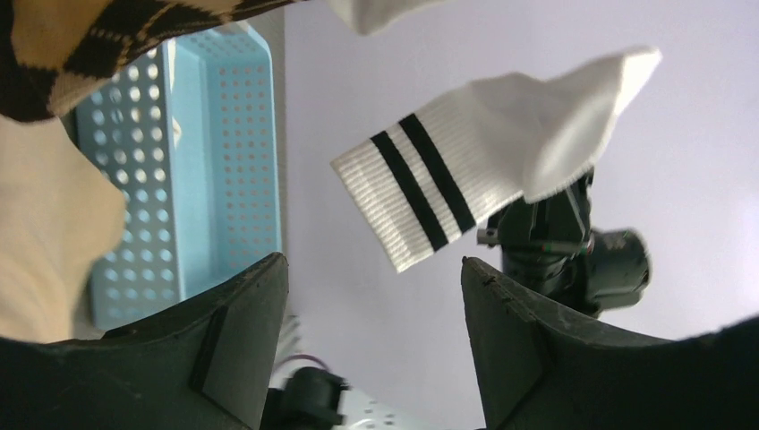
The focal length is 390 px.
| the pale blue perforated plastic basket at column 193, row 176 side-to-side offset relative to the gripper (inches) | 8 left |
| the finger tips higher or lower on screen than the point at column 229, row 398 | higher |
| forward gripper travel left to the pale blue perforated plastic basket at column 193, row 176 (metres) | 0.24 |
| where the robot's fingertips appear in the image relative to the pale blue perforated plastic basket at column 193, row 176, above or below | below |
